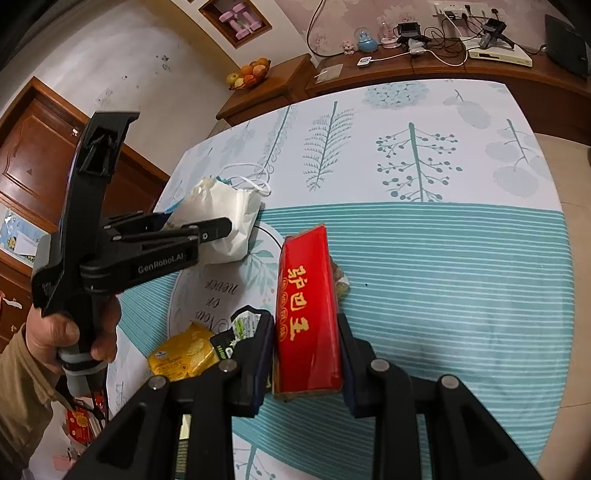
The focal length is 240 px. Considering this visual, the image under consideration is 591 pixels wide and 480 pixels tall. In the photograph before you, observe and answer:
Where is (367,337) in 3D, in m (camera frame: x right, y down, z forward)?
(0.050, 0.067, 0.149)

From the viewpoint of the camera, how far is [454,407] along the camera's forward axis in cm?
4.7

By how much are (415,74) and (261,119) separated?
822mm

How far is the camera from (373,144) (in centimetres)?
22.4

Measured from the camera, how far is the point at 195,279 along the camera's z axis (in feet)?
0.907

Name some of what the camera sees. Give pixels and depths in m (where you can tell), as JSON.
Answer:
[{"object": "green-black wrapper", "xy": [239, 333]}, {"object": "yellow snack packet", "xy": [181, 352], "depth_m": 0.196}, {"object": "white masks", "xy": [223, 207], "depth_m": 0.225}, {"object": "torn red box", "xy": [305, 294], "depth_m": 0.110}]

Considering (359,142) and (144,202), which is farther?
(144,202)

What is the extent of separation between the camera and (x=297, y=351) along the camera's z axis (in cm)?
9.3

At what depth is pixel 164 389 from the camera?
5.9 cm

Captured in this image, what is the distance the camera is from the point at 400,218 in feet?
0.573

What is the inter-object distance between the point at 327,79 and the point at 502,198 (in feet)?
3.688

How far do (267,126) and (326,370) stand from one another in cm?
36.9

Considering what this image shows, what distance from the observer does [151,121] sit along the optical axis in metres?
1.712

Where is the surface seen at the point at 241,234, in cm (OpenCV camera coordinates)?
(-5.2, -0.5, 22.7)

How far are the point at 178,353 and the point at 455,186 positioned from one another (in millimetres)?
292

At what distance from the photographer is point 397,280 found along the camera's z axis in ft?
0.513

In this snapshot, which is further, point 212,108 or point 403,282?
point 212,108

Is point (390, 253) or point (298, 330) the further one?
point (390, 253)
